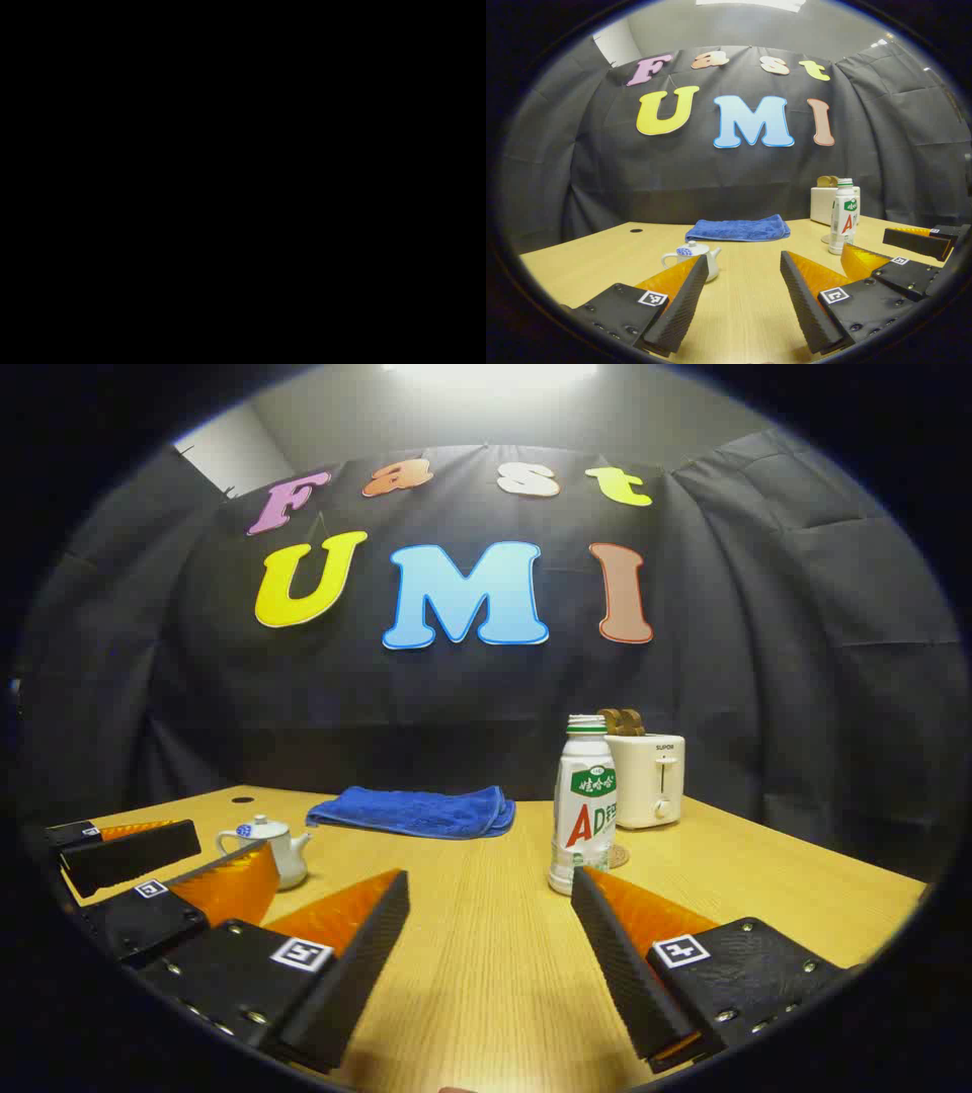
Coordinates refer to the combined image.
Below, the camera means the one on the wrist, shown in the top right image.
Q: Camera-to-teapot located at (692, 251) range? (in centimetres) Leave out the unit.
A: 26.0
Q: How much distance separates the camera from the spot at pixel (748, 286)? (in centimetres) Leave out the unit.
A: 23.0
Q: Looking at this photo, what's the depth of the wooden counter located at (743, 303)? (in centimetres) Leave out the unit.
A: 18.0
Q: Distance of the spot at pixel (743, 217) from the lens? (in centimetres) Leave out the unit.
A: 70.5
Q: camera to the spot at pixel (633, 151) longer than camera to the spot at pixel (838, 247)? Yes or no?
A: yes
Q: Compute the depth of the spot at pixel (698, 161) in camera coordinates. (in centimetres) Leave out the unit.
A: 70.9
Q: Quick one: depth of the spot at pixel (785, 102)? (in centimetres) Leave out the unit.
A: 71.9
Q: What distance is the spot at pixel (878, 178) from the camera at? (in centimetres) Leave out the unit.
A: 66.4
